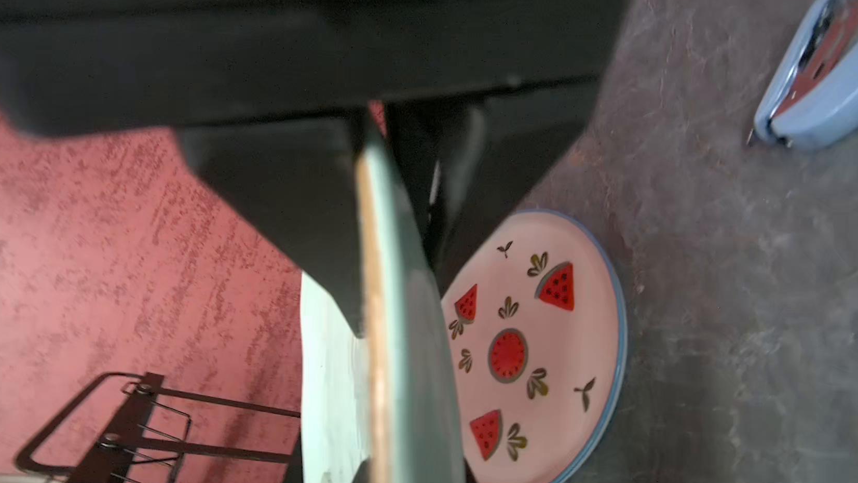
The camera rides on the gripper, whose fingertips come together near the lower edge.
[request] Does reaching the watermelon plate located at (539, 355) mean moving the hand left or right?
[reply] right
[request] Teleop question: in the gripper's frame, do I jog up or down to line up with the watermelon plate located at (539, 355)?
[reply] down
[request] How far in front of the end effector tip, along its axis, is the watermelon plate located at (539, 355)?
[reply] 13.6 cm
